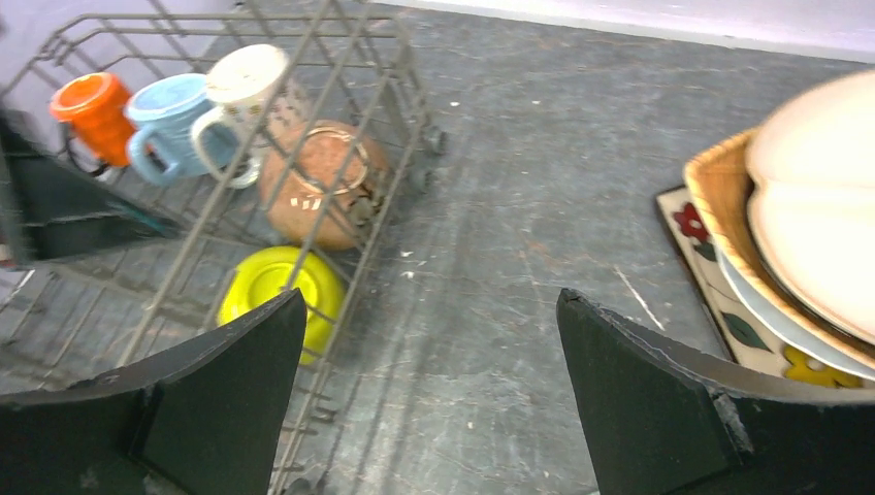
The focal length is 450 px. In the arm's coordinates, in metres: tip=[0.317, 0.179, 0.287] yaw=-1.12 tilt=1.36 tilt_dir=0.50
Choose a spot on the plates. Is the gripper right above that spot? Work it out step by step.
Plates: pixel (815, 237)
Where the gripper would land: (509, 405)
Error right in the image: about 0.214 m
Error up in the image: about 0.083 m
Image right, in the arm's axes = (cos(yaw), sin(yaw)) = (cos(-1.12), sin(-1.12)) = (0.436, -0.900)
Image up, in the arm's axes = (-sin(yaw), cos(yaw)) = (0.900, 0.436)
Move = error right * image right + error up * image up = 0.214 * (0.436, -0.900) + 0.083 * (0.900, 0.436) = (0.168, -0.156) m
New position = tip + move = (0.317, 0.179) + (0.168, -0.156) = (0.485, 0.023) m
Distance to move = sqrt(0.168^2 + (-0.156)^2) = 0.229 m
Lined up (within 0.02 m)? 0.229 >= 0.02, so no
